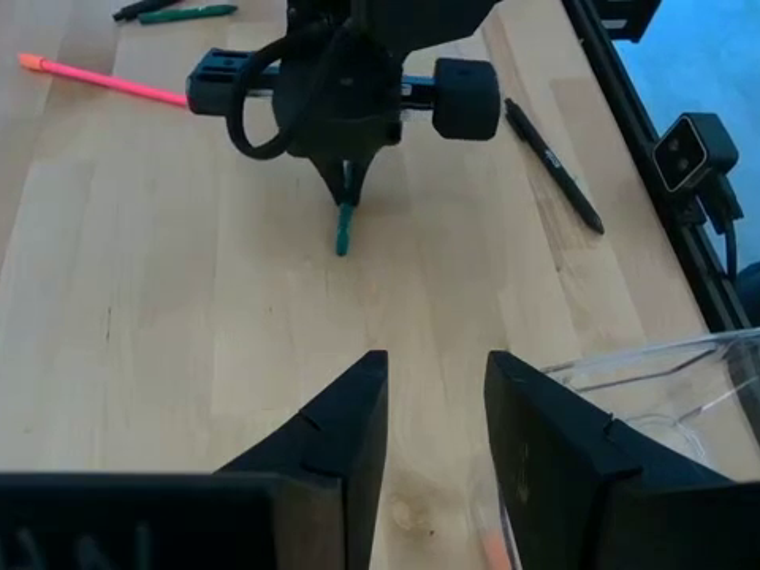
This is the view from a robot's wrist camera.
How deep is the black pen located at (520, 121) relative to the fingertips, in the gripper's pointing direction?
353 millimetres
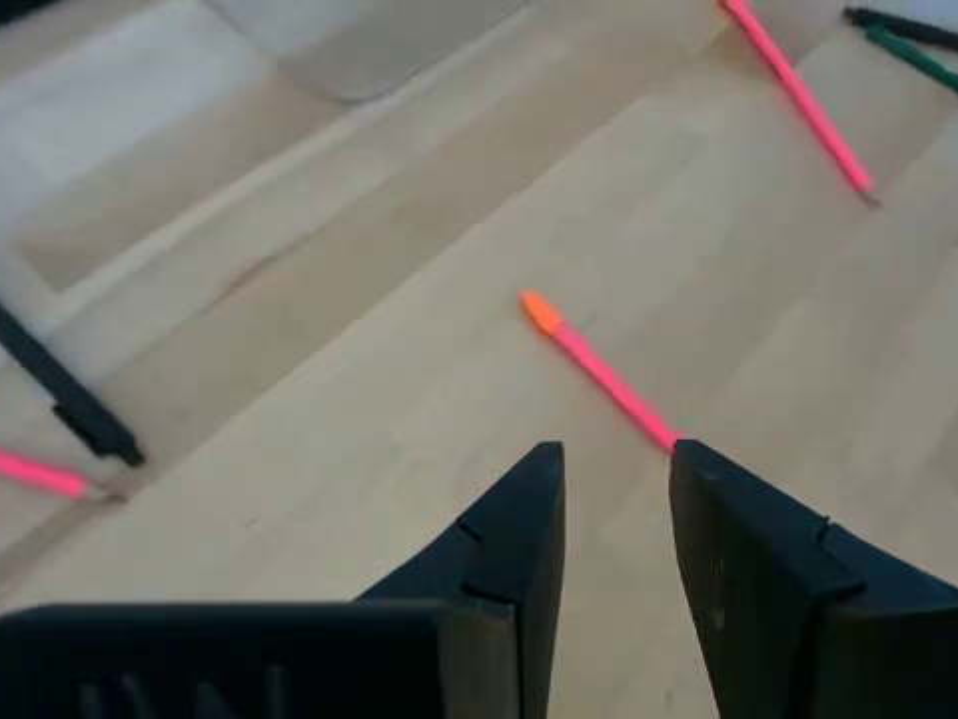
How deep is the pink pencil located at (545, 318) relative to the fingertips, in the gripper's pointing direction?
197 millimetres
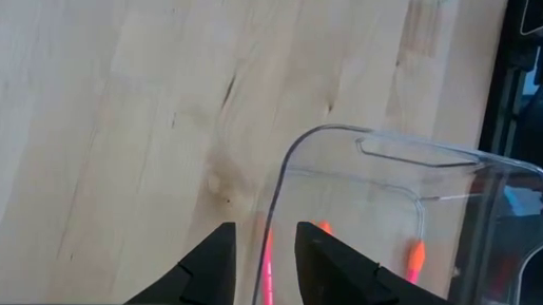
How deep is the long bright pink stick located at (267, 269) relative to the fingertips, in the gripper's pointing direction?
148 millimetres
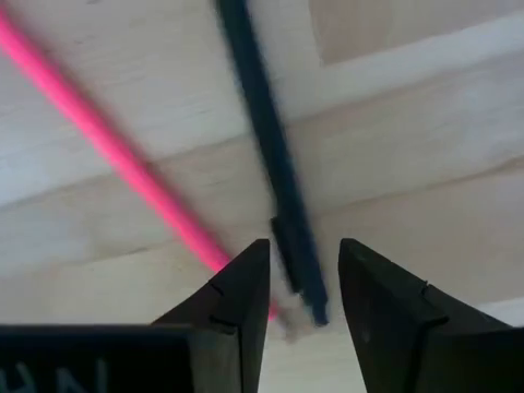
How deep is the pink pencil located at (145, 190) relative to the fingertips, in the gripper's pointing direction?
22 millimetres
